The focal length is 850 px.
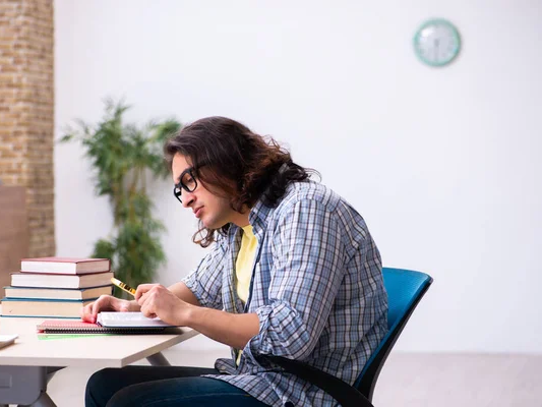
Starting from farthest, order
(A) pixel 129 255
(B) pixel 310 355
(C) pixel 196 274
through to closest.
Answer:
(A) pixel 129 255 > (C) pixel 196 274 > (B) pixel 310 355

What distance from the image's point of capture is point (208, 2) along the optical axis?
6.37 metres

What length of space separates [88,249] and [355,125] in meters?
2.23

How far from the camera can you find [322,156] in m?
6.29

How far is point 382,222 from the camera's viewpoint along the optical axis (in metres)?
6.23

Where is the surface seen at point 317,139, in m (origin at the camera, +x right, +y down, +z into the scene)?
(0.35, -0.47, 6.29)

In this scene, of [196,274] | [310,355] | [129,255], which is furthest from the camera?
[129,255]

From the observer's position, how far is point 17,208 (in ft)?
19.8

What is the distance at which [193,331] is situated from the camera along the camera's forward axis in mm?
2273

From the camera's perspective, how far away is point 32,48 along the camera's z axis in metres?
6.25

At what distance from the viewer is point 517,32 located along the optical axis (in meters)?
6.09

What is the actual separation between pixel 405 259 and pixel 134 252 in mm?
1968

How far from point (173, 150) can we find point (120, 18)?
439cm

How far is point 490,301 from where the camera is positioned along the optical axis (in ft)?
20.1

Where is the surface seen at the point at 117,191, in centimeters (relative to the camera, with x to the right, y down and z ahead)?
(-114, -9, 630)

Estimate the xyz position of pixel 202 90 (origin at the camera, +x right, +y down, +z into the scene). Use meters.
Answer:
(-0.51, -0.86, 6.40)

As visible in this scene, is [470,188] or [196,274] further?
[470,188]

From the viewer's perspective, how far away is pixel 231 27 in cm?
636

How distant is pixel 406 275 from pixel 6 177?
4.49 metres

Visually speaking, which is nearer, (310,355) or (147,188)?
(310,355)

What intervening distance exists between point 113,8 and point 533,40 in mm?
3118

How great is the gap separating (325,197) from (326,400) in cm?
49

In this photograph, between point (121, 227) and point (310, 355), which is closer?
point (310, 355)
